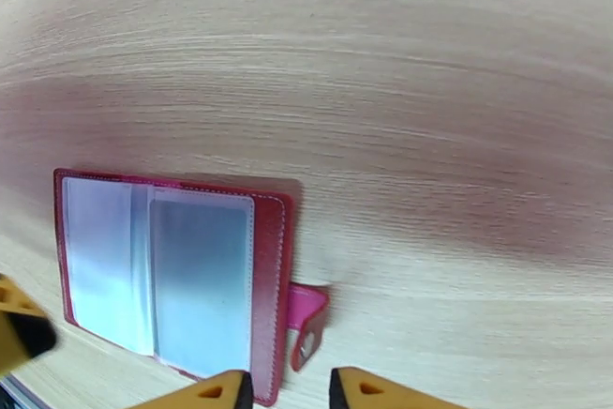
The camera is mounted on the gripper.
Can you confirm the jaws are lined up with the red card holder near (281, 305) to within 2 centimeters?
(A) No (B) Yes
A
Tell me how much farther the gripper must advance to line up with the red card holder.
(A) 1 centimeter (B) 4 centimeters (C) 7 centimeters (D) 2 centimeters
C
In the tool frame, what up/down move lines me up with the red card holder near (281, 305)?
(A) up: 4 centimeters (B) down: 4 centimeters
B
